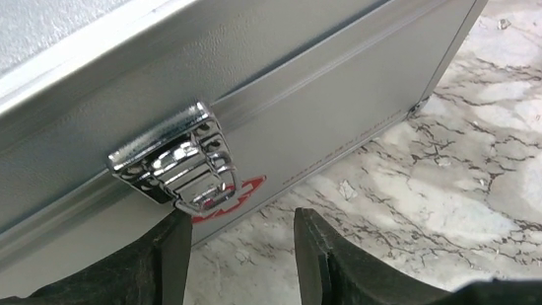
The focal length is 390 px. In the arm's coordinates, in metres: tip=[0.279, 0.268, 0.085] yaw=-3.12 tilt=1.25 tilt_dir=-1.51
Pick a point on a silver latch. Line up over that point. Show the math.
Silver latch: pixel (180, 163)
Spot straight below the gripper: (242, 215)
Offset right in the image: about -0.008 m
Offset up in the image: about 0.001 m
Image right, in the arm's axes = (cos(yaw), sin(yaw)) = (cos(-3.12), sin(-3.12)) = (-1.000, -0.022)
Image up, in the arm's axes = (-sin(yaw), cos(yaw)) = (0.022, -1.000)
Move = offset right * image right + offset up * image up = -0.008 * (-1.000, -0.022) + 0.001 * (0.022, -1.000) = (0.008, -0.001) m
Goal = tip + move = (0.279, 0.268) + (0.008, -0.001) = (0.287, 0.267) m
Length of the move = sqrt(0.008^2 + (-0.001)^2) = 0.008 m
Lined up already (within 0.02 m)? 0.008 < 0.02, so yes
